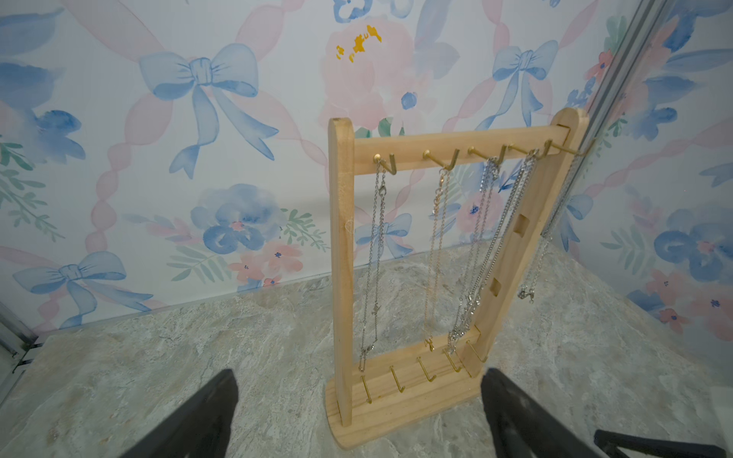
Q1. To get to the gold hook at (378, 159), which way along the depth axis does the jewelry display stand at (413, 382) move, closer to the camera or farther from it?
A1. closer

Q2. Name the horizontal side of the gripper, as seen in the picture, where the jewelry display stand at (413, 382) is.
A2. right

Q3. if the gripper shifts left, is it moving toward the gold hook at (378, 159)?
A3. no

